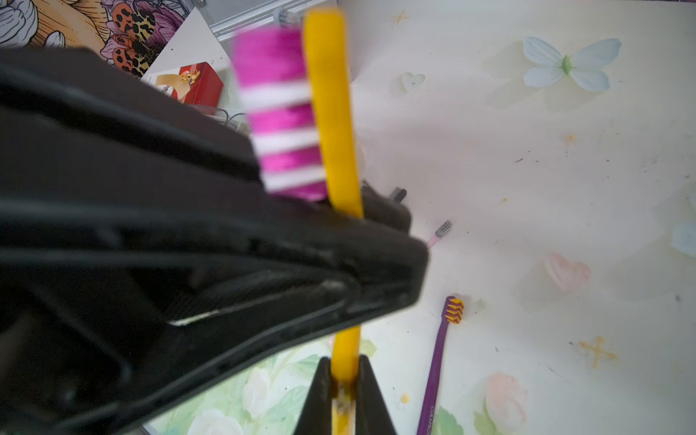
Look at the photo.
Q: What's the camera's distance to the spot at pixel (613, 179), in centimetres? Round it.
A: around 26 cm
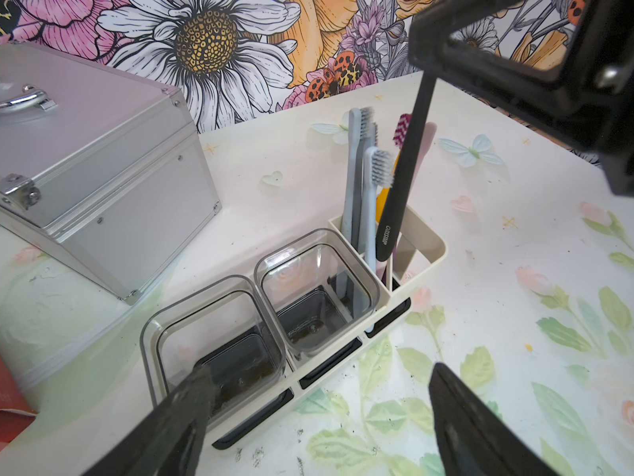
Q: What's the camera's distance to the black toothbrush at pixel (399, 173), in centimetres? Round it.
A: around 15 cm
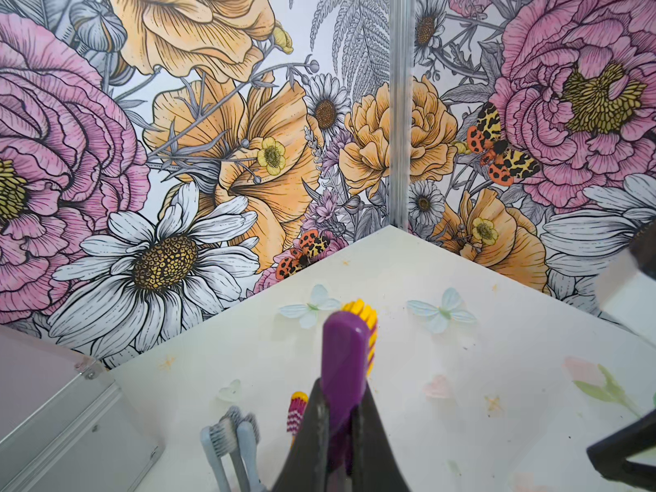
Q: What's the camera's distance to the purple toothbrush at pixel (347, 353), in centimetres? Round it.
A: around 8 cm
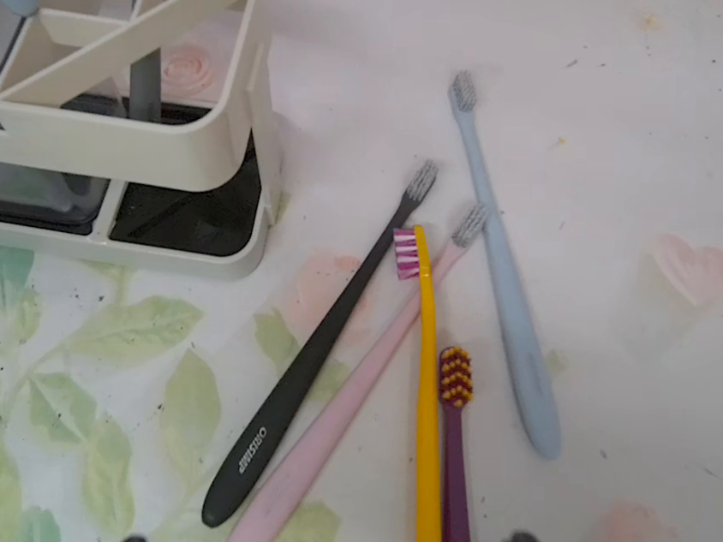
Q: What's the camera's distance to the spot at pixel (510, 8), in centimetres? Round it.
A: around 35 cm
